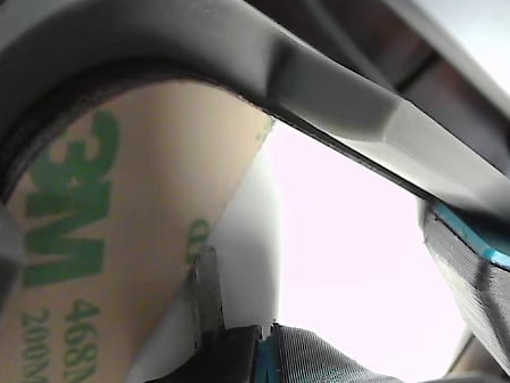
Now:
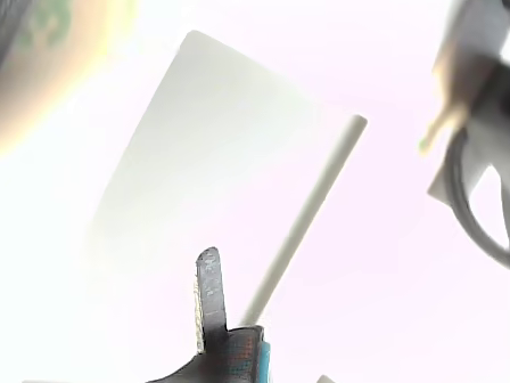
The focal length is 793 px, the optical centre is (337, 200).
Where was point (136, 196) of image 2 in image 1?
out of view
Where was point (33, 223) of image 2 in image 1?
out of view
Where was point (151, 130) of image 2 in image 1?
out of view
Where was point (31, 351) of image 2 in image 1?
out of view
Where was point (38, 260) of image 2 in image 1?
out of view
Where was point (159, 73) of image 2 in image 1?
out of view
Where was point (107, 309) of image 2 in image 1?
out of view
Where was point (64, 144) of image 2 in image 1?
out of view
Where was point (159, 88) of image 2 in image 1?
out of view
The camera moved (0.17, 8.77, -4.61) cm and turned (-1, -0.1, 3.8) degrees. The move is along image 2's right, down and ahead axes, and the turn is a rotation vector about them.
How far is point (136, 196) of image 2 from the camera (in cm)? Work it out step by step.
Match in image 1: out of view, so can't triangulate
Estimated depth ≈ 18.8 cm
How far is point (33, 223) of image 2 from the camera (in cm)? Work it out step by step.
Match in image 1: out of view, so can't triangulate
Estimated depth ≈ 16.7 cm
